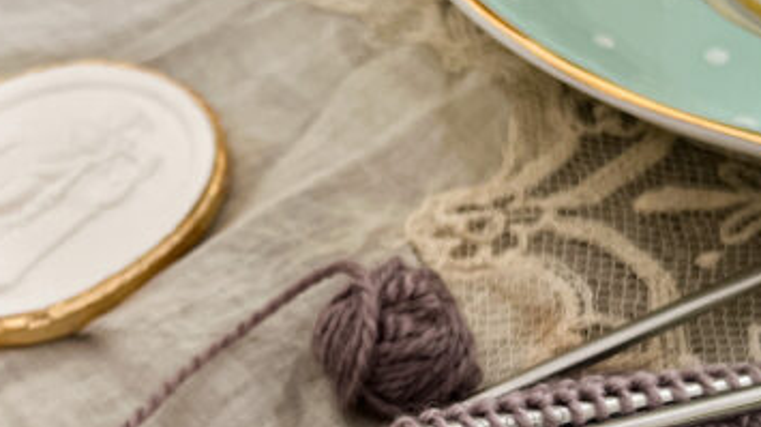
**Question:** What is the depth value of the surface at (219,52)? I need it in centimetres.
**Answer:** 40.4 centimetres.

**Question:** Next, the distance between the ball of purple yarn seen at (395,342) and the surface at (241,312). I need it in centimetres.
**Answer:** 3.4 centimetres.

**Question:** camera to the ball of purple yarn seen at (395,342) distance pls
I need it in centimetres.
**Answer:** 33.3 centimetres.

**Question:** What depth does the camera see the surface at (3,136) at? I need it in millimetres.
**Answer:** 387 millimetres.

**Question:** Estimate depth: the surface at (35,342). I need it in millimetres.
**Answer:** 360 millimetres.

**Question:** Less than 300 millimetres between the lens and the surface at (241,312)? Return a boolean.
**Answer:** False

